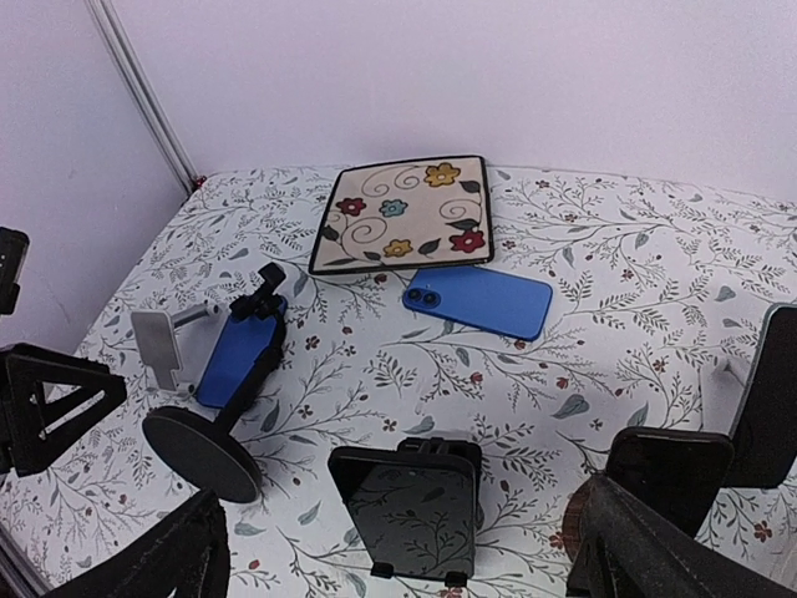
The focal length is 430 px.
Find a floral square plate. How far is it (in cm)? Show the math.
Location: (411, 212)
Edges: (321, 221), (489, 208)
Size in the image = sqrt((489 - 321)^2 + (221 - 208)^2) = 169 px
True size ≈ 21.1 cm
Depth = focal length * true size / size in the image = 430 * 21.1 / 169 = 53.7 cm
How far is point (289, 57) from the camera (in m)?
0.527
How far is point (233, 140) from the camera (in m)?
0.675
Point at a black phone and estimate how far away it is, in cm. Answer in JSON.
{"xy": [674, 470], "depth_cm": 17.9}
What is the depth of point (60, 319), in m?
0.539
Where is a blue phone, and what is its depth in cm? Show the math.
Location: (488, 299)
Edges: (411, 282), (545, 314)
Size in the image = sqrt((545 - 411)^2 + (314 - 282)^2) = 138 px
True size ≈ 14.4 cm
Depth = focal length * true size / size in the image = 430 * 14.4 / 138 = 44.9 cm
